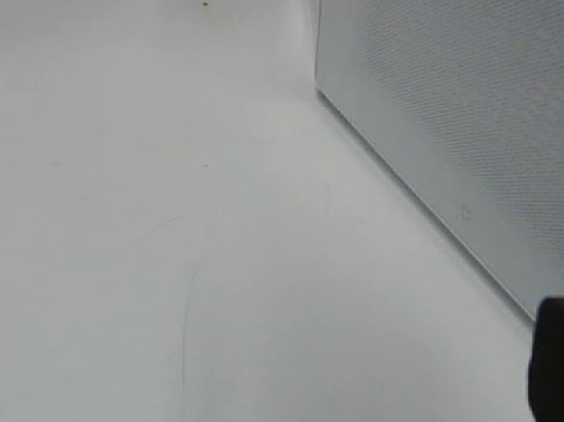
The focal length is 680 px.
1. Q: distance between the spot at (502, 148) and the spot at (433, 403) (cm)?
About 14.4 cm.
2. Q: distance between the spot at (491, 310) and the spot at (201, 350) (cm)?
About 17.6 cm.
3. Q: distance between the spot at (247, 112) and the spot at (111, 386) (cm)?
About 24.4 cm.
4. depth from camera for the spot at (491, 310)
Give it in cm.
About 41.9 cm.
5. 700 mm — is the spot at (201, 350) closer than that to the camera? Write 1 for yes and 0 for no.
1
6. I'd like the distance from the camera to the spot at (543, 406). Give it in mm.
About 120 mm.
